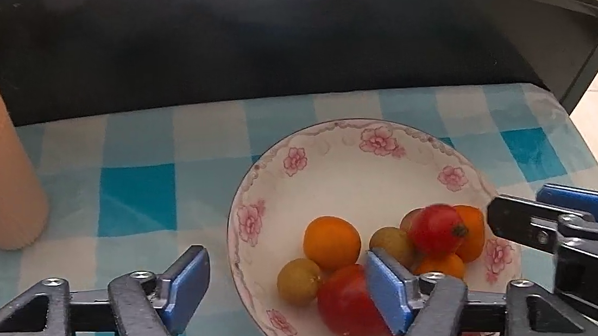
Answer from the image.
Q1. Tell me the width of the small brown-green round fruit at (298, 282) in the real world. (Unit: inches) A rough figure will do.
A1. 1

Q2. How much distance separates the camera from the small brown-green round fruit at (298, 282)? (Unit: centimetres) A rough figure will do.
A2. 21

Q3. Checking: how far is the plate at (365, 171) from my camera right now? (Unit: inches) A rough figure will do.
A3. 11

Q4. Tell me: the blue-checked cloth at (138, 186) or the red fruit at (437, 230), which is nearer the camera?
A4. red fruit

